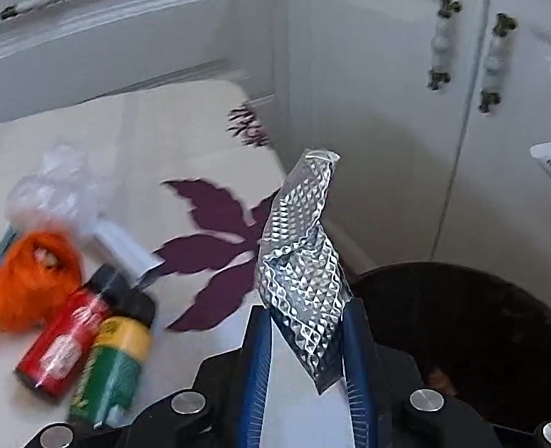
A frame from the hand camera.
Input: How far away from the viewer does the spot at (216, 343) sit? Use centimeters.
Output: I'd estimate 18.5 centimeters.
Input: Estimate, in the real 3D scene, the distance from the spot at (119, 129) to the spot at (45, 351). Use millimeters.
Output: My estimate is 221 millimeters.
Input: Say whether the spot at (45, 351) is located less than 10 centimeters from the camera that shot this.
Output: Nope.
